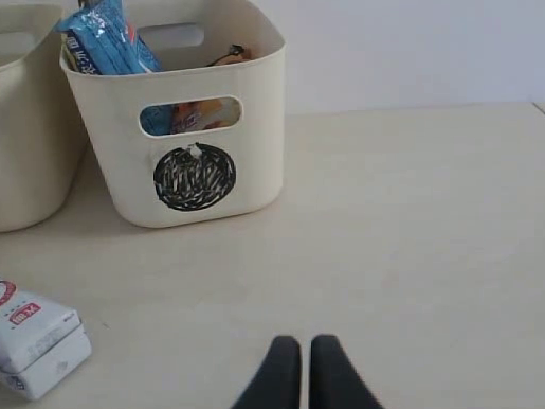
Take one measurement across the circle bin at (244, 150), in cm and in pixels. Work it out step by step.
Physical span ≈ 15.7 cm
Edges: (83, 118), (283, 107)
Span in the image = √((283 − 83)² + (118 − 107)²) = 200 px
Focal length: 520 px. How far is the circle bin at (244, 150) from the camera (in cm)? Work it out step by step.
Distance = focal length × physical span / span in the image = 520 × 15.7 / 200 = 40.8 cm
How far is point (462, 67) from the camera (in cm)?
64.7
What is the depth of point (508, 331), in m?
0.36
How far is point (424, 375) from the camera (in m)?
0.33
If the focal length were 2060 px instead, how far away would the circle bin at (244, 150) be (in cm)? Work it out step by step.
Distance = focal length × physical span / span in the image = 2060 × 15.7 / 200 = 161.7 cm
